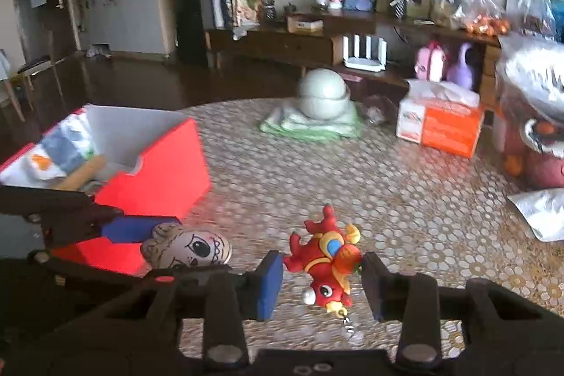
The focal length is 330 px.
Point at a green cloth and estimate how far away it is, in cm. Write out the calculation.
Location: (287, 122)
Opposite edges: (265, 119), (362, 123)
Size in pixels = √((362 − 265)² + (123 − 119)²) = 97 px
True size ≈ 17.4 cm
Depth = focal length × true size / size in pixels = 330 × 17.4 / 97 = 59.2 cm
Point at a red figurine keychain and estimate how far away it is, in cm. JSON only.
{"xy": [329, 257], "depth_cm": 14.5}
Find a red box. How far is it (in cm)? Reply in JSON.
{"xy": [152, 148], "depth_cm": 32.1}
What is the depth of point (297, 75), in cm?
221.4
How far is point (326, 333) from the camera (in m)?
0.269
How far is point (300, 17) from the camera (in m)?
1.838
